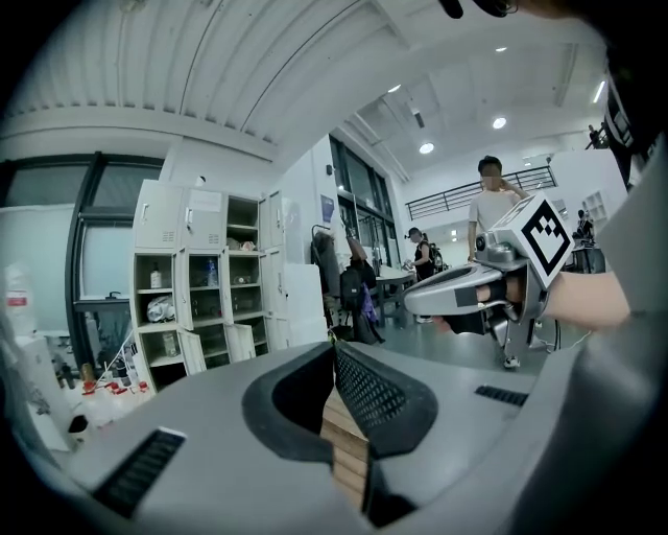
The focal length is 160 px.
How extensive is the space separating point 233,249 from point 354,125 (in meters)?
4.939

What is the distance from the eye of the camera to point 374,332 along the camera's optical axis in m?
1.898

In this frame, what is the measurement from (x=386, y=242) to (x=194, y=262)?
16.331ft

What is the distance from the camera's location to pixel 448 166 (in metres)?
5.194

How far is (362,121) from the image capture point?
3485mm

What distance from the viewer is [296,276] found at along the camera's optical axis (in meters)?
1.338

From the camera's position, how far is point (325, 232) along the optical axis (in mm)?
1961

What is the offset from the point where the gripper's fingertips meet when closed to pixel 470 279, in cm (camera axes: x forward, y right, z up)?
(1.3, 12.3, 4.0)

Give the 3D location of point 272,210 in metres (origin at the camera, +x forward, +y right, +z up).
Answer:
(1.114, -0.445, 0.411)

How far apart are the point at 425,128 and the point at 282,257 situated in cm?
648.6

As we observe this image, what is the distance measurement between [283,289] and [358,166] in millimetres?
5208

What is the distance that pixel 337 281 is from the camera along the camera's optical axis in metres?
1.738

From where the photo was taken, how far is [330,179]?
2.743 metres

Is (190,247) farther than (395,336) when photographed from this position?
No

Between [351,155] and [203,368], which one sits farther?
[351,155]

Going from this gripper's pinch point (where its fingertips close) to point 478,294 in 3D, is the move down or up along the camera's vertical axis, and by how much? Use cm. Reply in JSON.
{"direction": "up", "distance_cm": 2.7}

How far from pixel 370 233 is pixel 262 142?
3369mm

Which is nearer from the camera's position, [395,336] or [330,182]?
[395,336]

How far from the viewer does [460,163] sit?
4.830m

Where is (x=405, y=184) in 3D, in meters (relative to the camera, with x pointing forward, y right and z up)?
(6.453, 3.351, 3.716)

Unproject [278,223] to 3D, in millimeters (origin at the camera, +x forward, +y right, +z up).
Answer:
(1078, -386, 301)

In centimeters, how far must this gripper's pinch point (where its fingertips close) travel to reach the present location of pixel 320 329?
144.0

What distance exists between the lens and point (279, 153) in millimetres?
1762

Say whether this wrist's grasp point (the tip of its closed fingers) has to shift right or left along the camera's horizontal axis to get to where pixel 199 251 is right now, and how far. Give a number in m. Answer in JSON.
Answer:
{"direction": "left", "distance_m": 0.858}

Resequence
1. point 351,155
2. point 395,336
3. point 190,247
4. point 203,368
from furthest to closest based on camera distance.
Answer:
point 351,155, point 395,336, point 190,247, point 203,368

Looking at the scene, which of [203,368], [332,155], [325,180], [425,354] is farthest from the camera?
[332,155]

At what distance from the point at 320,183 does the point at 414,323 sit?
111.86 inches
